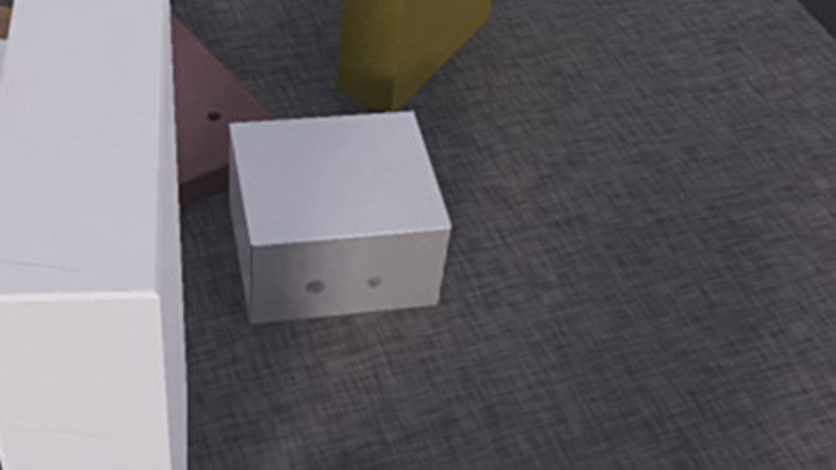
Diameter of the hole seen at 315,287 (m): 0.006
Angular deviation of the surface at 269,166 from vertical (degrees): 90
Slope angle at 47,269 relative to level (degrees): 0
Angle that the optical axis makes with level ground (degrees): 45
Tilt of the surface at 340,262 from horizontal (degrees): 90
